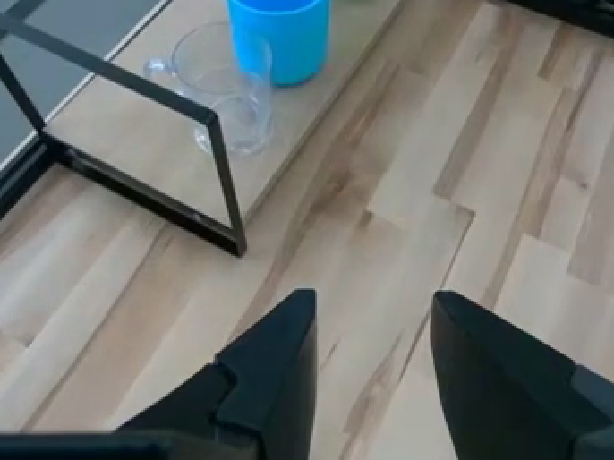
1. In the actual world, point x=355, y=20 is how far from point x=90, y=249? Answer in inches. Answer in JSON.
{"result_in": 13.8}
2. Give me the range from the camera to point x=355, y=20. Answer in inches. Answer in JSON.
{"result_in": 23.7}
3. From the viewpoint of this shot, is point x=459, y=154 under 10 inches away? Answer in JSON.
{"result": false}
4. ok so point x=355, y=151 and point x=4, y=79, which one is further away from the camera in this shot
Answer in JSON.
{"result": "point x=355, y=151"}
5. For this image, determine the depth of point x=93, y=294. Answer in inches. Answer in JSON.
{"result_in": 19.7}
6. Need depth of point x=97, y=233 from the camera. Answer in inches. Answer in JSON.
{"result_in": 20.8}
7. Estimate how far from the lens point x=90, y=249 is. Answer in inches. Answer in JSON.
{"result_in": 20.5}
